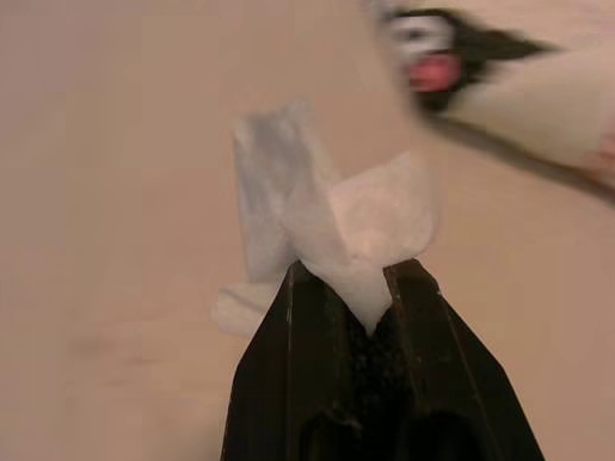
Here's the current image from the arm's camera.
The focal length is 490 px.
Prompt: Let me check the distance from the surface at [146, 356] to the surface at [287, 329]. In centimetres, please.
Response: 31.2 centimetres.

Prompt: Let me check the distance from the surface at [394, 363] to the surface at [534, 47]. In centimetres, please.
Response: 45.8 centimetres.

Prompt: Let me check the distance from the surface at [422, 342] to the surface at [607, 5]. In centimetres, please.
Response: 54.8 centimetres.

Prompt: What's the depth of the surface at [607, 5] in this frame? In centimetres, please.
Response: 47.4 centimetres.

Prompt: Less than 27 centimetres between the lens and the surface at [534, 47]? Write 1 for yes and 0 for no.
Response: 0

